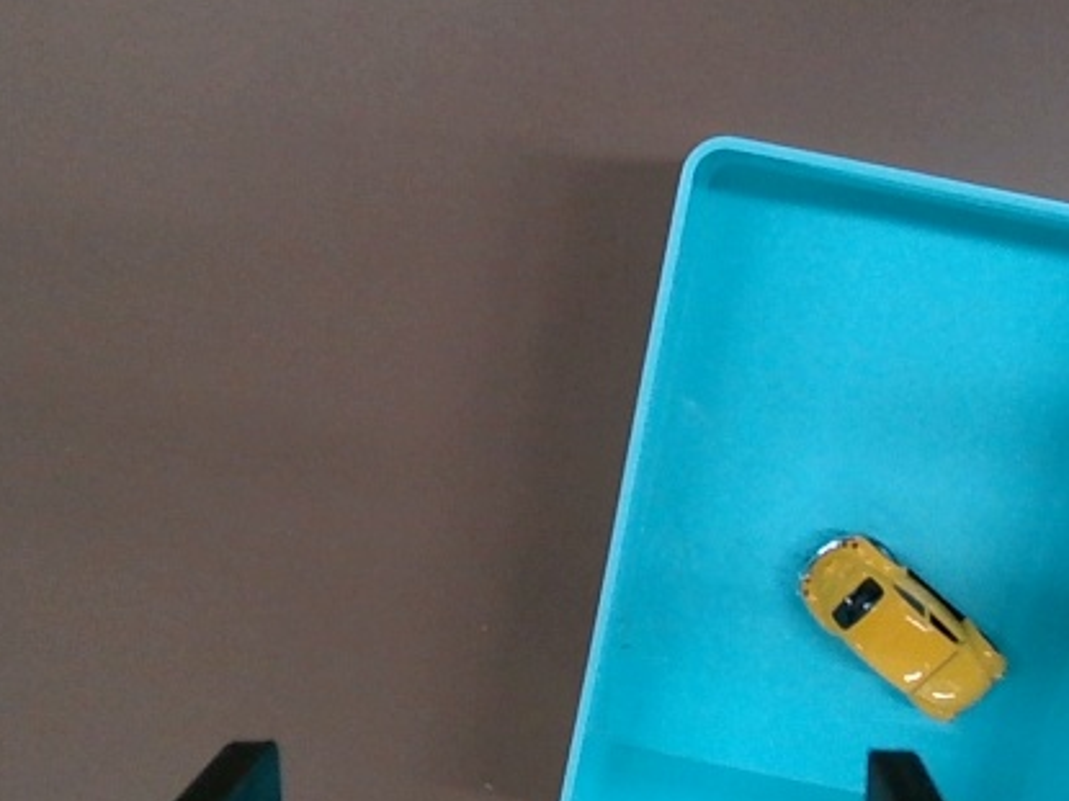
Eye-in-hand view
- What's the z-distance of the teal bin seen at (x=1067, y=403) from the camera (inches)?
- About 18.0 inches.
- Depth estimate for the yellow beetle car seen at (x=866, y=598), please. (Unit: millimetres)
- About 455 millimetres.
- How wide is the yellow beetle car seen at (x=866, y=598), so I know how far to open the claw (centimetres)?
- About 4.5 centimetres.
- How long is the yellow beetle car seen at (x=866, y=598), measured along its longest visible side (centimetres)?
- About 10.2 centimetres.
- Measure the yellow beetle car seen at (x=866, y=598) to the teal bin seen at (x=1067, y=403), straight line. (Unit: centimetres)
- About 12.9 centimetres.
